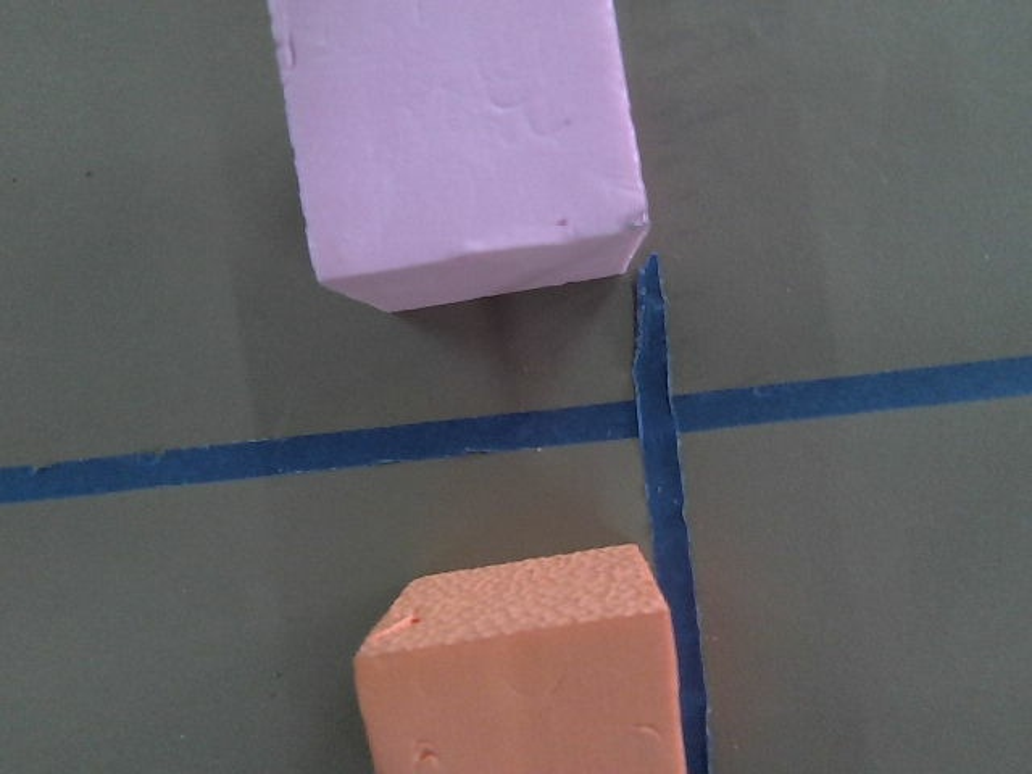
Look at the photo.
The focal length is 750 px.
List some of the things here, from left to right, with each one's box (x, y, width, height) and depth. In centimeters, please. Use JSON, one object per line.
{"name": "blue tape", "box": [0, 402, 637, 101], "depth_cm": 19.3}
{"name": "purple foam block", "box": [269, 0, 379, 311], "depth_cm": 13.6}
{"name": "orange foam block", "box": [355, 545, 330, 229], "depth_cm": 13.2}
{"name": "blue tape", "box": [634, 256, 74, 518], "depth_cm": 19.2}
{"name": "blue tape", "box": [674, 356, 358, 76], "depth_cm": 18.8}

